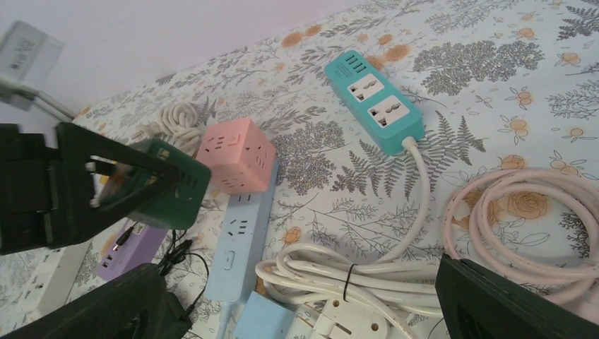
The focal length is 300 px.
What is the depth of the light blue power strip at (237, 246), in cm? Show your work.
True size ≈ 4.8 cm
Edges: (218, 242), (262, 252)
Size in the image = √((262 - 218)² + (252 - 242)²) = 45 px
Depth = focal length × true size / size in the image = 300 × 4.8 / 45 = 32.0 cm
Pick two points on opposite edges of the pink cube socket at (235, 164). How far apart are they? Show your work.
True size ≈ 8.0 cm
Edges: (232, 121), (238, 193)
Size in the image = √((238 - 232)² + (193 - 121)²) = 72 px
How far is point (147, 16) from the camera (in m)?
0.543
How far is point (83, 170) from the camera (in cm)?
16.9
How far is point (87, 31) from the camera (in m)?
0.576
